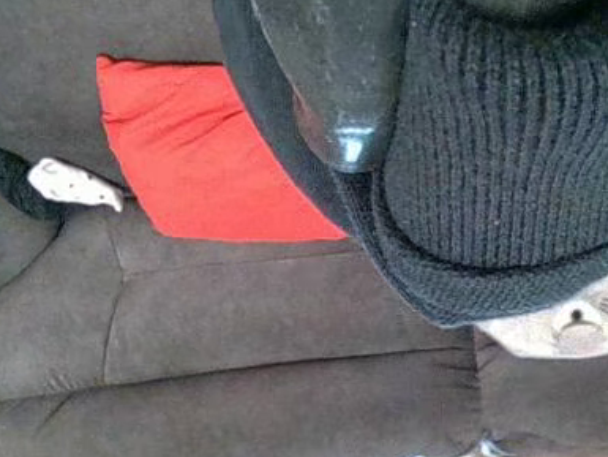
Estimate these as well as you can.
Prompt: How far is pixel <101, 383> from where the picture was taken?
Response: About 104.6 cm

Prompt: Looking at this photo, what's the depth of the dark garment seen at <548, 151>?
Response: About 6.2 cm

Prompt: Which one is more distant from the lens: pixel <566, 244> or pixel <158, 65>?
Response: Pixel <158, 65>

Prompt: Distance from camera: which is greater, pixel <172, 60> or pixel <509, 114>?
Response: Pixel <172, 60>

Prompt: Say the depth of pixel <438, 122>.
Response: About 6.3 cm

